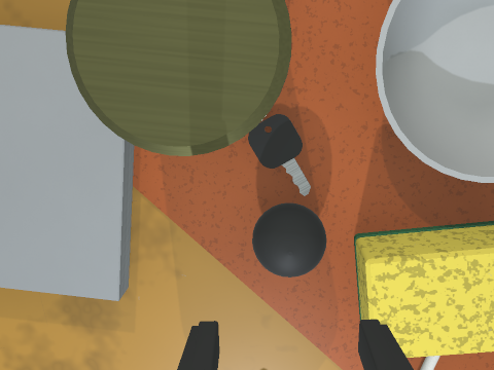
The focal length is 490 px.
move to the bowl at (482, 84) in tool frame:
right: 4.1 in / up: 3.0 in / forward: 4.3 in
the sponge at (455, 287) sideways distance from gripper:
right: 3.4 in
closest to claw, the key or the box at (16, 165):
the key
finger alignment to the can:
left: 1.4 in / up: 3.6 in
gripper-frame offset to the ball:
right: 0.2 in / up: 0.2 in / forward: 2.9 in
